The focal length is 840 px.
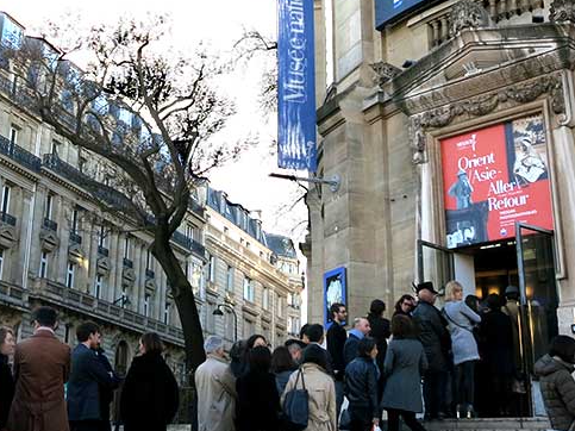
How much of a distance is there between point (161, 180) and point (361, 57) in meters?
9.65

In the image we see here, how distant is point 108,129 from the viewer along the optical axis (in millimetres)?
23969

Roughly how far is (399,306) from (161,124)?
12791mm

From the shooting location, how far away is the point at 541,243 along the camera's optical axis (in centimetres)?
1423

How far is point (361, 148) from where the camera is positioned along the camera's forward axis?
1779 centimetres

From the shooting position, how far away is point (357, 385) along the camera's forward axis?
953cm

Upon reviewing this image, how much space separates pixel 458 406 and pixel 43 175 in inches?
1575

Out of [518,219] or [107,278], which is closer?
[518,219]

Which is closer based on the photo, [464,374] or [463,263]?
[464,374]

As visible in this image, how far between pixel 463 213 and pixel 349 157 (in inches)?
112

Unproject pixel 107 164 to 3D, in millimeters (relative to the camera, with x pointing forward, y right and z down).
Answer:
(28650, -6249, -1747)

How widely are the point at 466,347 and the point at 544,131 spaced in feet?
15.1

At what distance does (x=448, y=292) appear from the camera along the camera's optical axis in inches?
485

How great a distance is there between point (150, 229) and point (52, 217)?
29.5 m

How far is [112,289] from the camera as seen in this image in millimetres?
56412

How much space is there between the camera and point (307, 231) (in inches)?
1060

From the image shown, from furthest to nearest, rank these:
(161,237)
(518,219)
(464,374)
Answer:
1. (161,237)
2. (518,219)
3. (464,374)

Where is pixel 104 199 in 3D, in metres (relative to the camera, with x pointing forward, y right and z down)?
(24.98, -5.54, -0.48)

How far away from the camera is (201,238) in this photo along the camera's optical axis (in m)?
70.9

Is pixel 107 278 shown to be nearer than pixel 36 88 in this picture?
No

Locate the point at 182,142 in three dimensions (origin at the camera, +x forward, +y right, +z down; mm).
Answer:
(22986, -2906, -2028)

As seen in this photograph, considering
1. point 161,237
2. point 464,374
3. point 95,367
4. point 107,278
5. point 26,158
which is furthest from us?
point 107,278

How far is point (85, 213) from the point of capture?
2064 inches
